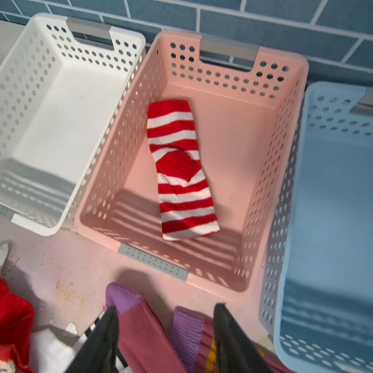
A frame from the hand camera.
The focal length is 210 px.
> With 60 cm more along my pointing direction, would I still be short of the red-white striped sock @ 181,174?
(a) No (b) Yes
(a)
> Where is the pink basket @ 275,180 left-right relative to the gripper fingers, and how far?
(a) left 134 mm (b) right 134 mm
(b)
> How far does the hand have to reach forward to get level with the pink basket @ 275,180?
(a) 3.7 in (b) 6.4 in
(b)
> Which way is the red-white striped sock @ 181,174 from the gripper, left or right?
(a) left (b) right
(b)
